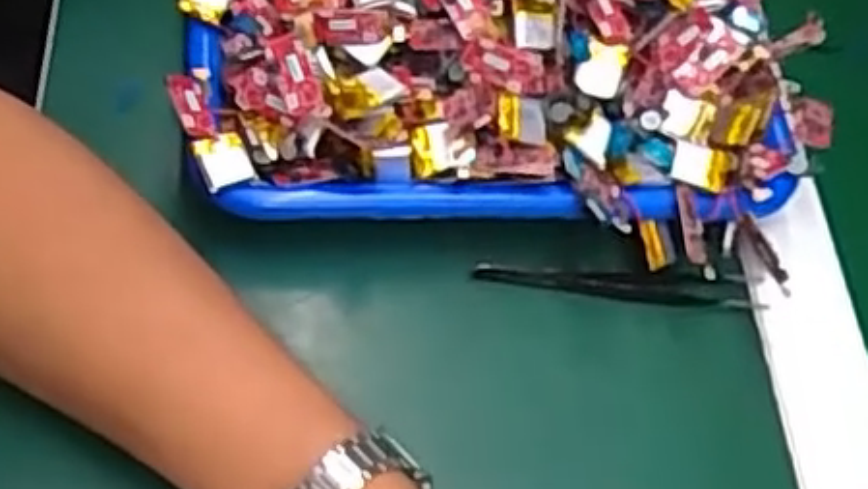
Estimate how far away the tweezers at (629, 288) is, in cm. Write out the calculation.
Edges: (471, 276), (748, 293)
Actual size across the line of sight ≈ 11.2 cm
Size in pixels = sqrt((748 - 471)^2 + (293 - 276)^2) = 278 px
Focal length ≈ 1170 px
Distance = focal length * actual size / size in pixels = 1170 * 11.2 / 278 = 47.1 cm
